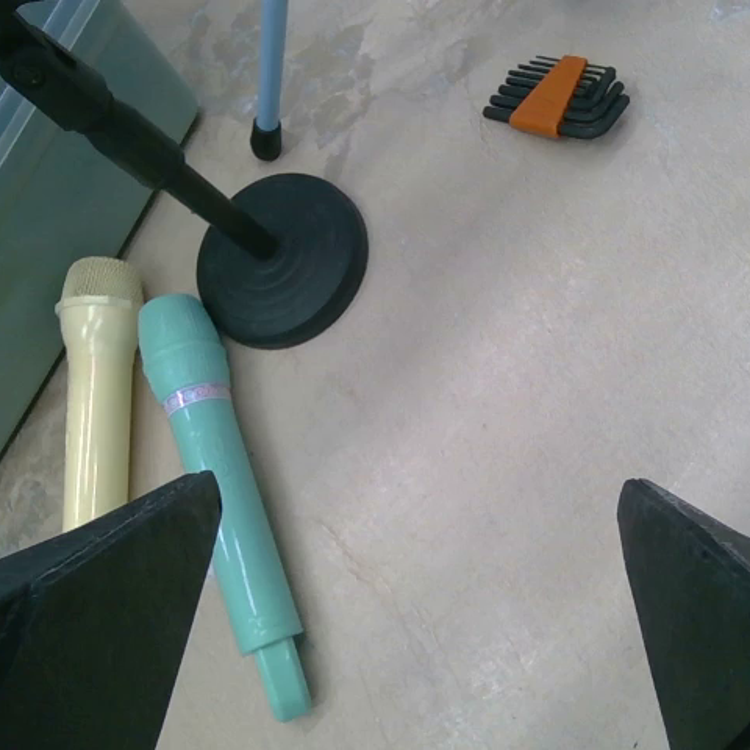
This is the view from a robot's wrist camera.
Q: Compared to the round-base mic holder near 274,297, is the tan microphone near 99,305 more to the left or to the right in this photo?
A: left
Q: How should the gripper move sideways to get away from the teal microphone near 186,367: to the left or to the right?
A: right
